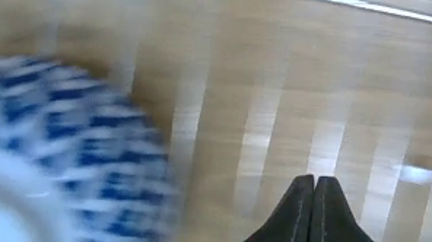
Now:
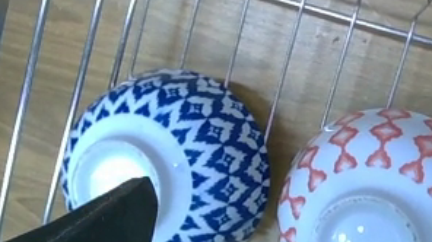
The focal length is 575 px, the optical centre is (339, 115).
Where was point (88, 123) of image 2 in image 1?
out of view
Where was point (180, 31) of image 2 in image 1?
out of view
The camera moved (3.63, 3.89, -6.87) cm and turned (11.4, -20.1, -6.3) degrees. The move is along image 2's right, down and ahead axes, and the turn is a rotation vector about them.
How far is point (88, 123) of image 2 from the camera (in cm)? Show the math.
Match in image 1: out of view, so can't triangulate
Depth by eye ≈ 29.4 cm
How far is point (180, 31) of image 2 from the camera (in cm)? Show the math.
Match in image 1: out of view, so can't triangulate
Depth by eye ≈ 35.5 cm
